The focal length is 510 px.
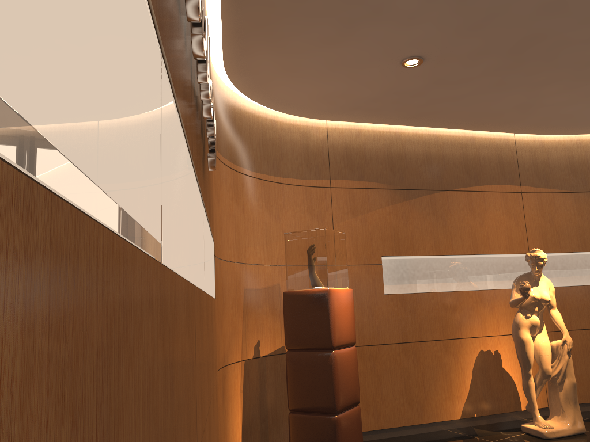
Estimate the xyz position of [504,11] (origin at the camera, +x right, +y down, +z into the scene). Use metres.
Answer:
(1.45, -1.45, 3.53)

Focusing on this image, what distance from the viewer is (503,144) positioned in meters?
6.24

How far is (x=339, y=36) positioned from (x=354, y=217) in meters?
2.18

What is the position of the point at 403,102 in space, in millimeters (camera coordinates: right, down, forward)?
(1078, -1175, 5071)

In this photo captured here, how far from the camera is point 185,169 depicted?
1446mm

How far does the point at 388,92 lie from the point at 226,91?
151 cm

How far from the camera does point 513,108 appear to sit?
5.37 meters

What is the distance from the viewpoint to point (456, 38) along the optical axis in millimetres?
3868

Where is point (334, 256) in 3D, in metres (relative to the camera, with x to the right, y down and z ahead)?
(0.33, 0.30, 4.31)

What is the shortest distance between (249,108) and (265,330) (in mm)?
2117

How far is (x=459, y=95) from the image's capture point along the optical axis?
497 cm

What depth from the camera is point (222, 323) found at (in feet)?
13.1

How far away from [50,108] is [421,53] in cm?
411

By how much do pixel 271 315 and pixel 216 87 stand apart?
2121mm

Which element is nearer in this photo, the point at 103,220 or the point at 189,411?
the point at 103,220

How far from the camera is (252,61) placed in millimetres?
4082

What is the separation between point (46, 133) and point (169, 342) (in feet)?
2.12

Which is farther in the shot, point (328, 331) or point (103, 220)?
point (328, 331)

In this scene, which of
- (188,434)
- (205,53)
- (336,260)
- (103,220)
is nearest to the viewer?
(103,220)

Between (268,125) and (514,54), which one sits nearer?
(514,54)

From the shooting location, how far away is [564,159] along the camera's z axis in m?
6.40

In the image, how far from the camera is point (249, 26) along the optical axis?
3564mm

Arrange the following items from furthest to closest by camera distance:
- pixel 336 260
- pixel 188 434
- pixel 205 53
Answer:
pixel 336 260 → pixel 205 53 → pixel 188 434
